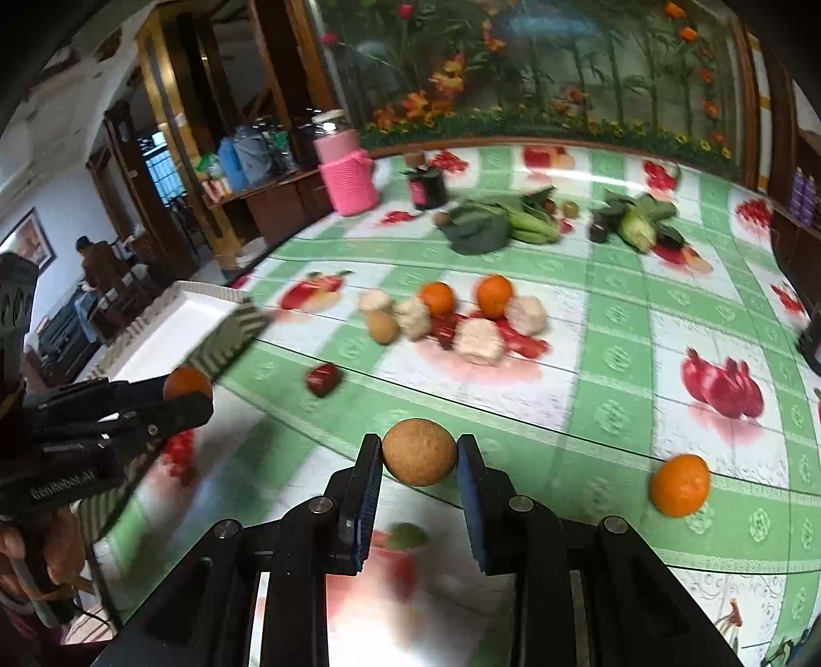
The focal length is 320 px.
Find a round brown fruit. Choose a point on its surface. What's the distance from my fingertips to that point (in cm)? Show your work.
Where the fingertips would meet: pixel (416, 451), depth ≈ 12.9 cm
Round brown fruit: pixel (419, 458), depth ≈ 10.4 cm
Forward = object depth - fingertip depth = 10.4 - 12.9 = -2.5 cm
Right of the fingertips ≈ 0.1 cm
Down from the fingertips ≈ -0.5 cm
Distance = sqrt(forward^2 + right^2 + down^2) = sqrt((-2.5)^2 + 0.1^2 + (-0.5)^2) = 2.6 cm
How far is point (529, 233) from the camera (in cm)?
30.1
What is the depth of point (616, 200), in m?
0.292
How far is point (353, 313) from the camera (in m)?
0.281
